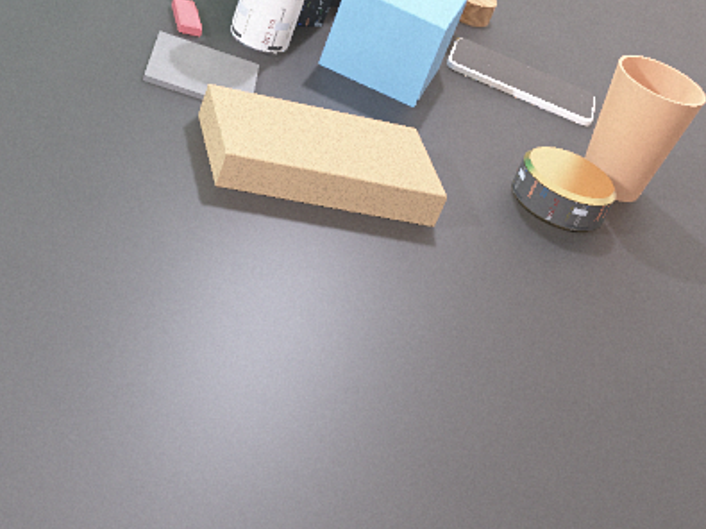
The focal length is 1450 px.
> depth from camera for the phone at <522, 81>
1.42m
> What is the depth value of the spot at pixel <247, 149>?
1.07m
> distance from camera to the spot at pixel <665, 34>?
1.71m
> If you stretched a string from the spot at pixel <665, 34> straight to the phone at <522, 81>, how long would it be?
0.37m
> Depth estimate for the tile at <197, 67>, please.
1.21m
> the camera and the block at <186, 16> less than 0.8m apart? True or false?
false
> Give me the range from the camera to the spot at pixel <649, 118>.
1.24m
